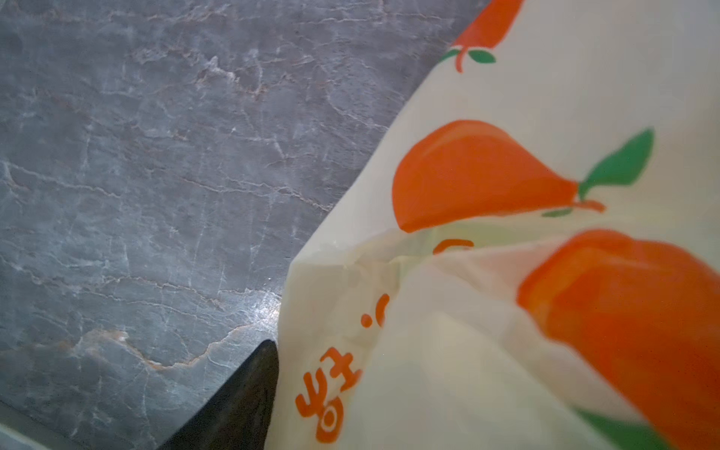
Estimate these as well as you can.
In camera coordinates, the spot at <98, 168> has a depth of 0.153 m.
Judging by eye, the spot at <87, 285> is 0.152 m from the camera.
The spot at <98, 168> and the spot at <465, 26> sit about 0.243 m from each other.
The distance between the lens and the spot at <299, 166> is 0.156 m.
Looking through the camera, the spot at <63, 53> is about 0.154 m away.
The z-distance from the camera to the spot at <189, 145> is 0.155 m.
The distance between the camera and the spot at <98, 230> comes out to 0.153 m.
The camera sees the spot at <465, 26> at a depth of 0.160 m.
